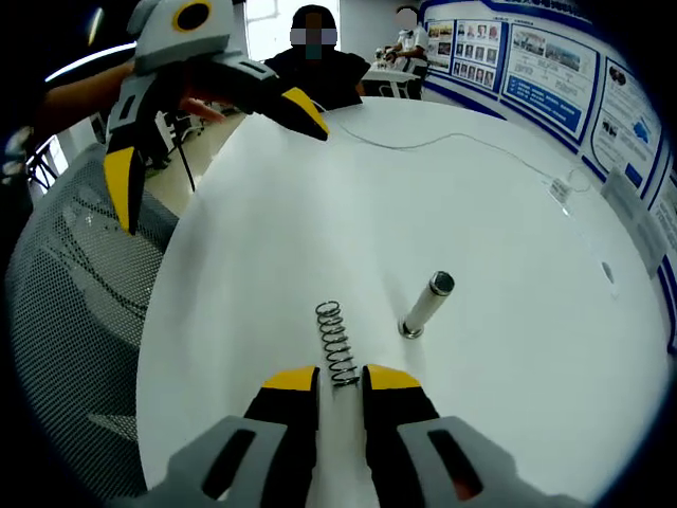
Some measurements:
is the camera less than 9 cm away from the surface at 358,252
No
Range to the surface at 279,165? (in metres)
Approximately 0.265 m.
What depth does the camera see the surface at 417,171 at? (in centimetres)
About 25.3 cm.
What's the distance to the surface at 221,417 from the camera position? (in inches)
Estimated at 3.8 in.
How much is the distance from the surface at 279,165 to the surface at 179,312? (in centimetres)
Best guess: 21.4 cm.
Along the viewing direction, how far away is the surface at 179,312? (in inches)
Roughly 5.5 in from the viewpoint.
